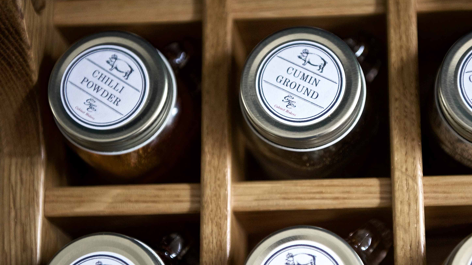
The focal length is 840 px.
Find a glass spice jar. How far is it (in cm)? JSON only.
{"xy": [307, 104], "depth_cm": 38.9}
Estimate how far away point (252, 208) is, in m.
0.400
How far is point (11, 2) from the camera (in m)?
0.395
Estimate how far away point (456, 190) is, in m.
0.392
